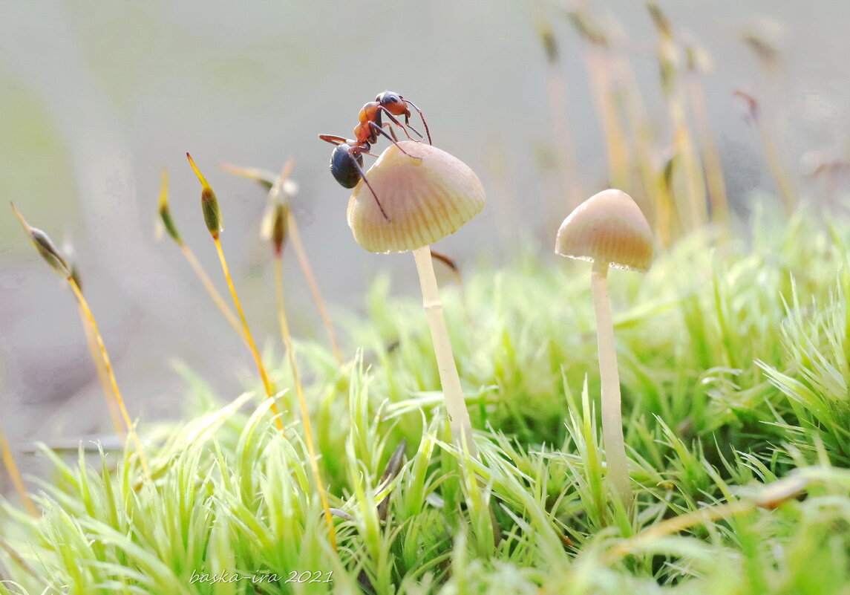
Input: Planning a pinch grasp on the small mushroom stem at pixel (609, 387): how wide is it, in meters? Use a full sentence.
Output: The small mushroom stem at pixel (609, 387) is approximately 0.001 m in width.
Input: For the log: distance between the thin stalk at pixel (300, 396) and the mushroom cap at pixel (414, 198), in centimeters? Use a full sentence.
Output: The mushroom cap at pixel (414, 198) lies at a distance from the thin stalk at pixel (300, 396) of about 1.5 cm.
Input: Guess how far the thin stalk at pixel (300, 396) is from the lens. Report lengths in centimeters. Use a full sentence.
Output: The thin stalk at pixel (300, 396) lies at roughly 4.6 cm from the camera.
